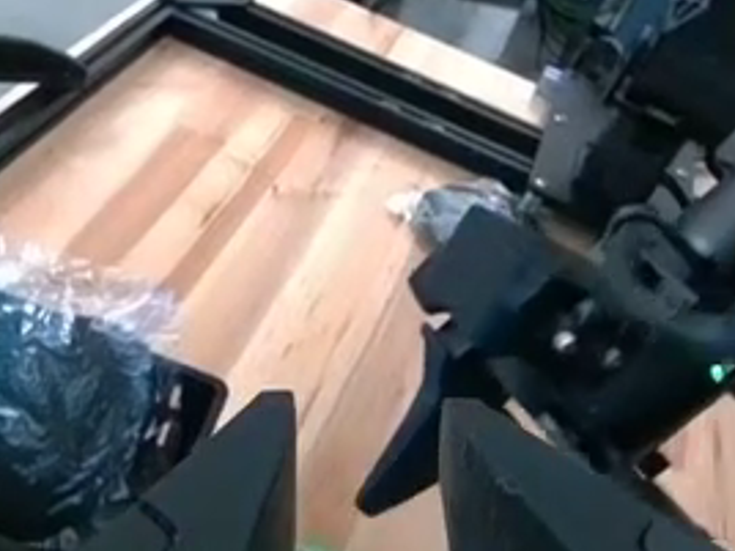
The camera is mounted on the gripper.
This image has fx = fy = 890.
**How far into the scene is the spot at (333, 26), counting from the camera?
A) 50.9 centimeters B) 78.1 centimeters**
B) 78.1 centimeters

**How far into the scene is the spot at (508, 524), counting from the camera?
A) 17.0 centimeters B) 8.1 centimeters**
B) 8.1 centimeters

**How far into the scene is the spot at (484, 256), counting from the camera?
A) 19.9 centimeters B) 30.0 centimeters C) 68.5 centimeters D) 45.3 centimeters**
B) 30.0 centimeters

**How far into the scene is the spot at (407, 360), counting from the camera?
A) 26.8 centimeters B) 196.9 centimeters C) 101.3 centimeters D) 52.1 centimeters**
D) 52.1 centimeters

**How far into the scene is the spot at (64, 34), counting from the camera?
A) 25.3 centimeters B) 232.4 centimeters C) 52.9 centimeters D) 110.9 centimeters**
B) 232.4 centimeters

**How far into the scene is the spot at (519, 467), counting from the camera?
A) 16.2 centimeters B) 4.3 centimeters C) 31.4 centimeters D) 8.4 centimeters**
D) 8.4 centimeters

